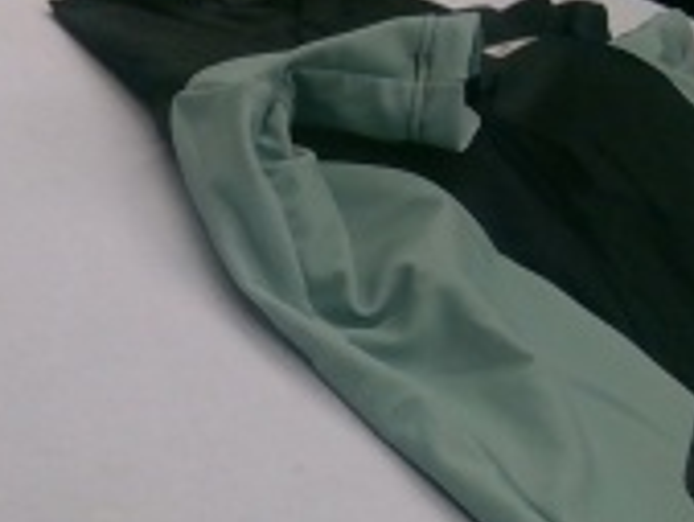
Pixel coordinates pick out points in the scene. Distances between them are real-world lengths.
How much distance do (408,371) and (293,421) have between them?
34 mm

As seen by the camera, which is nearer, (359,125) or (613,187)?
(359,125)

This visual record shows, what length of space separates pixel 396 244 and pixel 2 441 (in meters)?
0.121

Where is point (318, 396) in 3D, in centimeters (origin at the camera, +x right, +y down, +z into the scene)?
(-0.8, 3.4, 22.3)

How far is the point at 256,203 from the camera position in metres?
0.246

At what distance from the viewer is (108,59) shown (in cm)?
34.9

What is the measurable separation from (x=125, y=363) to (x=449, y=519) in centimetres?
8.3

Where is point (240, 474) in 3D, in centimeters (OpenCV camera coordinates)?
(-2.3, 4.7, 19.3)

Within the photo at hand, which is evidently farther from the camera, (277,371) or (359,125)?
(359,125)

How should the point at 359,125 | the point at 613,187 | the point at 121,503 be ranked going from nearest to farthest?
the point at 121,503
the point at 359,125
the point at 613,187

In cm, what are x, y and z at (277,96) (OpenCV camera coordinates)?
(-2.1, -4.8, 26.5)

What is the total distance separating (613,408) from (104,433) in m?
0.127

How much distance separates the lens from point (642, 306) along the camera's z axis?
0.278 m

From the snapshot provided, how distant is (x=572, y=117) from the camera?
381 mm

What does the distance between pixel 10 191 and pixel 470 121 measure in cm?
14.1

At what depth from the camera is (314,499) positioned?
0.194 m

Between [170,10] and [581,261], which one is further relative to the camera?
[170,10]

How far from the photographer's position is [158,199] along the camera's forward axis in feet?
0.917

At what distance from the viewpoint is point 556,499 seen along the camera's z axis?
20.7cm

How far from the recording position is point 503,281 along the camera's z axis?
25.8 centimetres

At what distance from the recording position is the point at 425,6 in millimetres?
527

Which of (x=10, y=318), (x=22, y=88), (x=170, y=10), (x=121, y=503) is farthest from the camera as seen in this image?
(x=170, y=10)

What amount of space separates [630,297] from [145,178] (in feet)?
0.493
